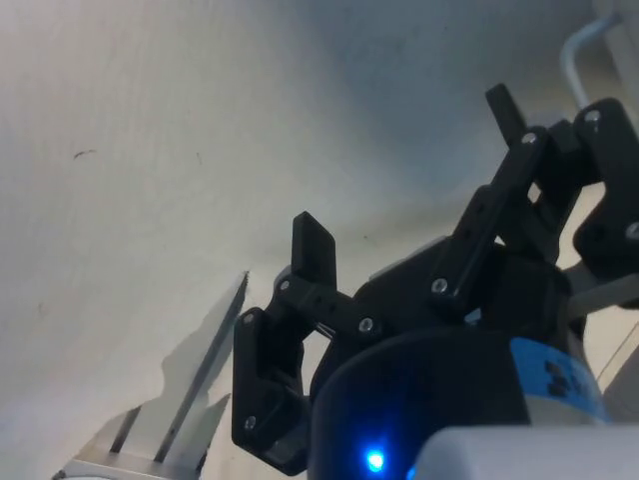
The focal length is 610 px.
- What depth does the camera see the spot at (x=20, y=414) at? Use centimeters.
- Roughly 49cm
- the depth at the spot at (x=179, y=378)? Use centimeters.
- Roughly 51cm
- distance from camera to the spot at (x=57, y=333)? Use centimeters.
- Roughly 47cm
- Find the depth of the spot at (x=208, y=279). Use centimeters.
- Roughly 49cm
